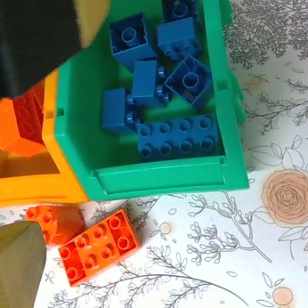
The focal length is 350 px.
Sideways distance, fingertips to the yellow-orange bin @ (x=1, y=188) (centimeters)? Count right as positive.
-13.9
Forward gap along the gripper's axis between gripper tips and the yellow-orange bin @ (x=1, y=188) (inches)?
6.1
